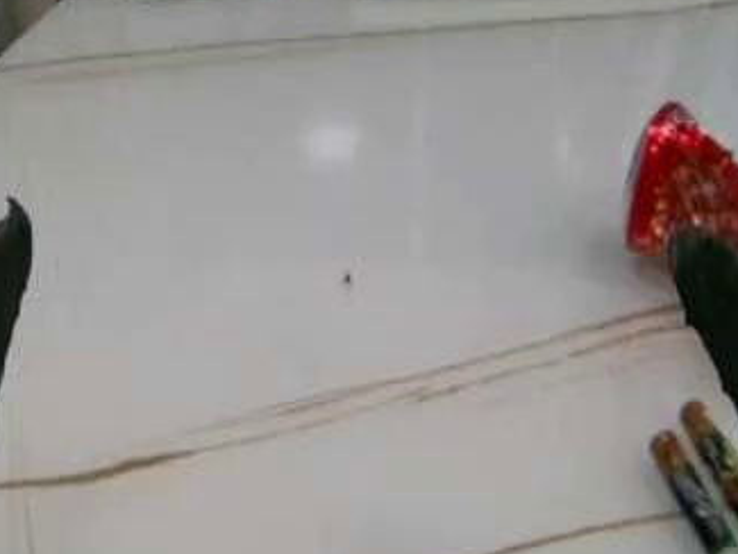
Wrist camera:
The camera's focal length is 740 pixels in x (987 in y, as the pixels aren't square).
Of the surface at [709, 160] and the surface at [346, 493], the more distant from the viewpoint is the surface at [709, 160].
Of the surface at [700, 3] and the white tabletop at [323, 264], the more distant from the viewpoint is the surface at [700, 3].
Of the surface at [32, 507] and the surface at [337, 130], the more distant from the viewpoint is the surface at [337, 130].
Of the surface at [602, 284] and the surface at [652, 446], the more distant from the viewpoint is the surface at [602, 284].
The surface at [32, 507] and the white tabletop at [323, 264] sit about 17 cm from each other.
